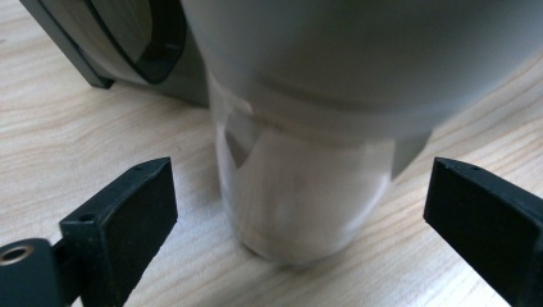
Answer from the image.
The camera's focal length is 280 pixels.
Q: From the camera, how far is the surface at (199, 289)?
A: 12.5 cm
Q: What's the z-distance of the surface at (151, 151) from the camera?
A: 15.7 cm
Q: Could you check if the surface at (464, 156) is closer to the camera than 8 cm? Answer yes or no.
A: no
